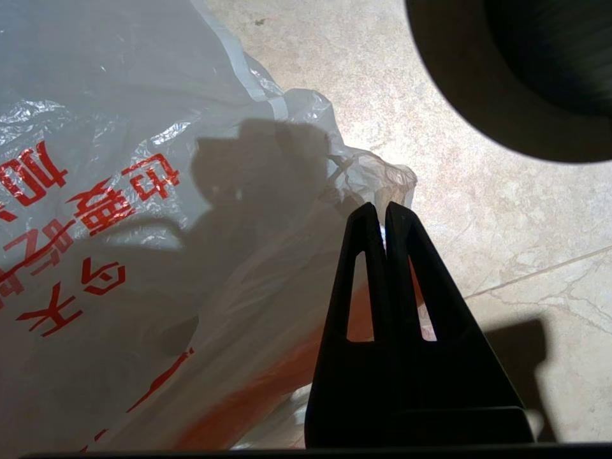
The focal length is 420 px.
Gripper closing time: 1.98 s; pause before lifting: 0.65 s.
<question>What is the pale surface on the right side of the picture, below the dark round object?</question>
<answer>It is a pale tiled floor with a visible seam line.</answer>
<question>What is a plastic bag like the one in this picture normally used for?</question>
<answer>Carrying shopping or takeaway food.</answer>
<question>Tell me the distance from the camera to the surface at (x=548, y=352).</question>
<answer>13.0 in</answer>
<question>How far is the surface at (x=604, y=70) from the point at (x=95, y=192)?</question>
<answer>11.2 in</answer>
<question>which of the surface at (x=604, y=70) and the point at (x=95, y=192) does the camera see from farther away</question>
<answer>the surface at (x=604, y=70)</answer>
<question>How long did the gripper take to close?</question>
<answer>The gripper took 1.98 s to close.</answer>
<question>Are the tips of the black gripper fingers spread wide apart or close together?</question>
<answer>The tips of the gripper fingers are close together.</answer>
